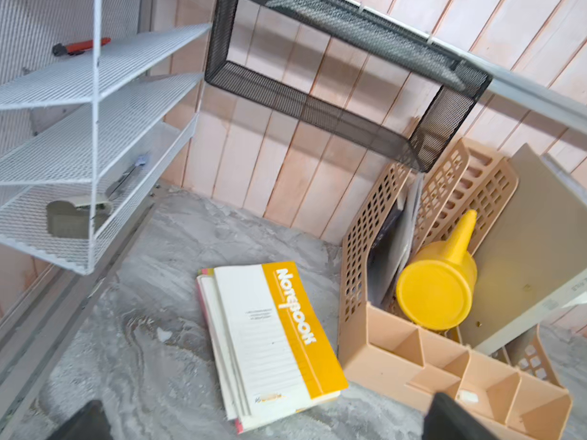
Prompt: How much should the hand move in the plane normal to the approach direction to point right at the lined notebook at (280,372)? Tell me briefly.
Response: You'd move 17 mm right and 246 mm down.

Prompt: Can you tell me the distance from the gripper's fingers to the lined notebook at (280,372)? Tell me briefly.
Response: Roughly 331 mm.

